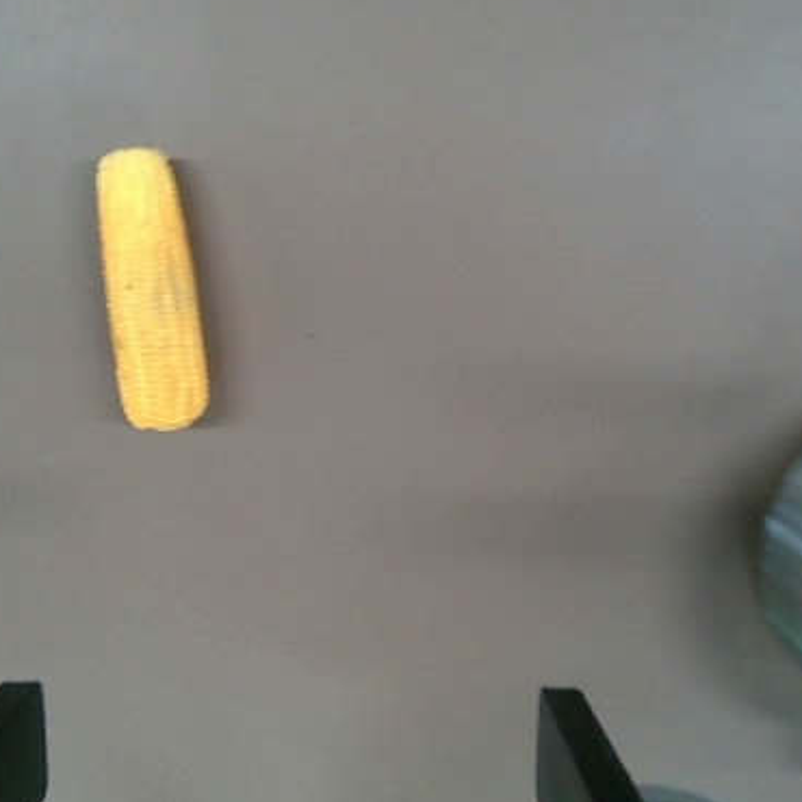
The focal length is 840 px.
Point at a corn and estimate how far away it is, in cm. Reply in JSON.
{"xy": [144, 246], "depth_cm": 44.4}
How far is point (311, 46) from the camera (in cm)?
46.1
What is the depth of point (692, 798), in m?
0.598
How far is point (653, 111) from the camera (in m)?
0.473
